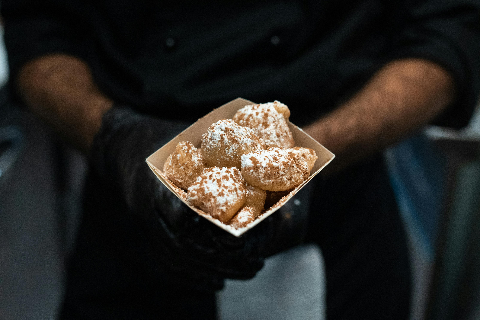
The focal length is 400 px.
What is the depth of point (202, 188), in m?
0.28
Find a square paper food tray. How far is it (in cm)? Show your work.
Position in the image: (196, 141)
Edges: (148, 157), (330, 160)
Size in pixels = sqrt((330 - 148)^2 + (160 - 157)^2) = 182 px
Physical size: about 14.8 cm
Distance from the camera = focal length * physical size / size in pixels = 400 * 14.8 / 182 = 32.5 cm
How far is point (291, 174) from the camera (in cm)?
29.1
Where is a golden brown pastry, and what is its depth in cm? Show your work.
Position in the image: (274, 169)
Edges: (241, 167), (309, 171)
Size in pixels = sqrt((309 - 241)^2 + (171 - 167)^2) = 68 px
Physical size: about 4.9 cm
Distance from the camera = focal length * physical size / size in pixels = 400 * 4.9 / 68 = 28.8 cm
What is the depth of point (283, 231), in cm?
41.2
